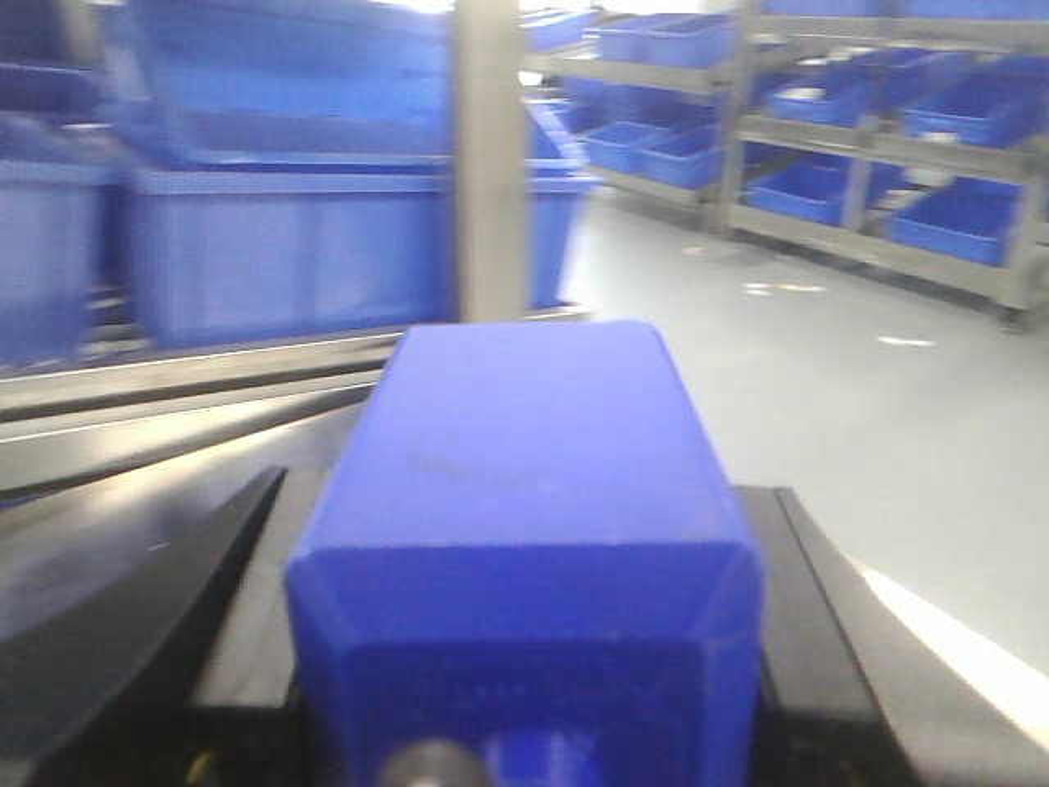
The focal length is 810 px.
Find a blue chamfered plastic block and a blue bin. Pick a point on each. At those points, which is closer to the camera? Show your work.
Blue chamfered plastic block: pixel (526, 569), depth ≈ 7.1 cm
Blue bin: pixel (53, 189), depth ≈ 63.0 cm
Comparison: 7.1 < 63.0
Answer: blue chamfered plastic block
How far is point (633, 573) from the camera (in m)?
0.070
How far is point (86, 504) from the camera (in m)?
0.616
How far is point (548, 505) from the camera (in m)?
0.077
